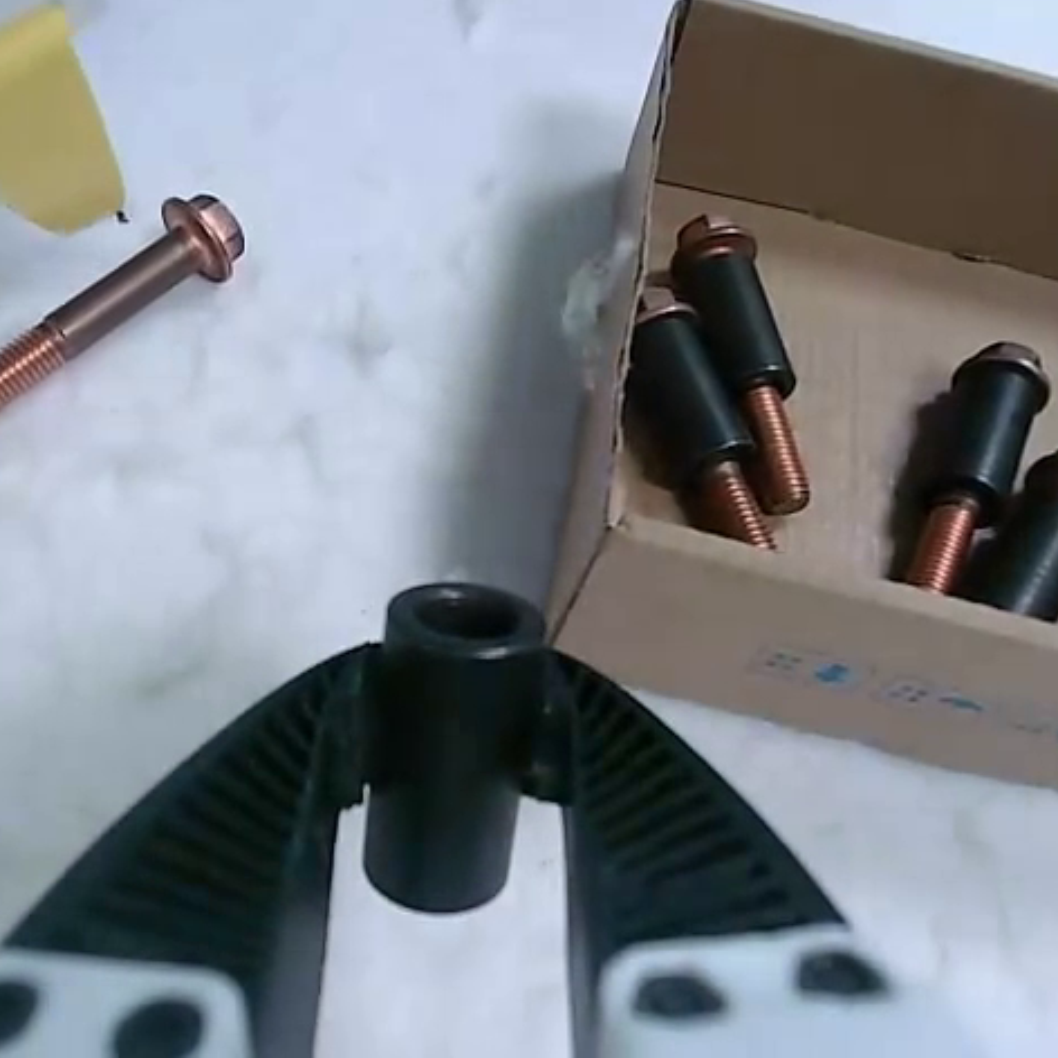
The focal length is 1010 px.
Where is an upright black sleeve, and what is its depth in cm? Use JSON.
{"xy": [449, 754], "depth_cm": 11.9}
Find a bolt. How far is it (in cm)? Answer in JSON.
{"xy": [81, 319], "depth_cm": 20.2}
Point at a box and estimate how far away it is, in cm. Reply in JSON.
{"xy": [857, 635], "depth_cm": 15.8}
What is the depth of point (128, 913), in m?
0.082
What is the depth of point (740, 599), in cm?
15.6
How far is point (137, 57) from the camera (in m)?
0.255
